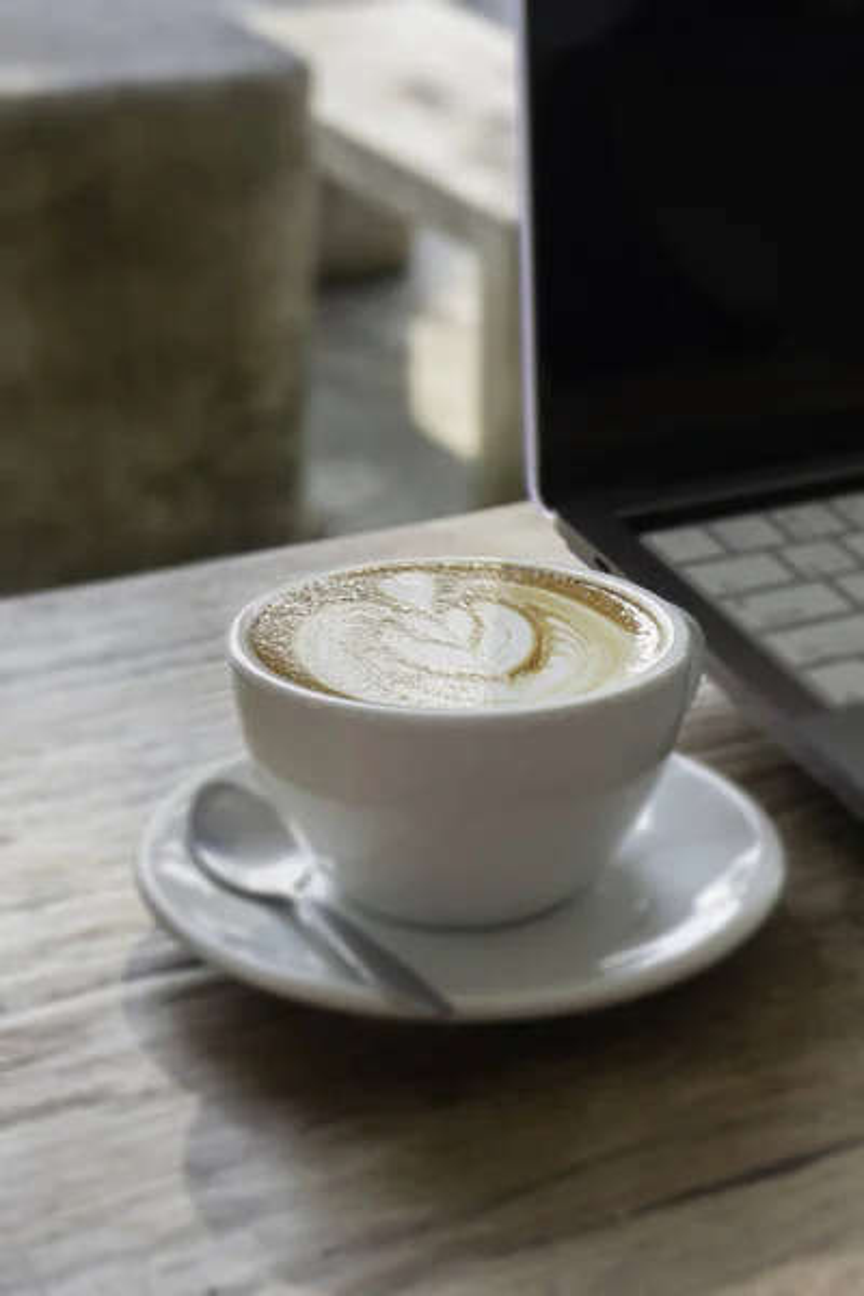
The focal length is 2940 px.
Give me the depth of the white saucer. [inches] Use a full sentence. The white saucer lies at roughly 25.9 inches from the camera.
the cup rim further than 10 inches from cam
Return a boolean. true
distance from camera to the keyboard key at pixel (787, 605), in inches? Use a full sentence. Relative to the camera, the keyboard key at pixel (787, 605) sits at a depth of 31.7 inches.
Need the camera-distance difference: the point at (834, 195) minus the point at (843, 1098). [inches] Use a full sentence. The front-to-back separation from the point at (843, 1098) back to the point at (834, 195) is 10.2 inches.
how far apart the metal spoon at pixel (281, 882) and the keyboard key at pixel (787, 605)
[inches] Use a full sentence. The 3D distance between the metal spoon at pixel (281, 882) and the keyboard key at pixel (787, 605) comes to 7.4 inches.
Which is nearer in depth, the white coffee cup or the point at (694, 379)? Use a full sentence. In this photo, of the white coffee cup and the point at (694, 379), the one closer to the camera is the white coffee cup.
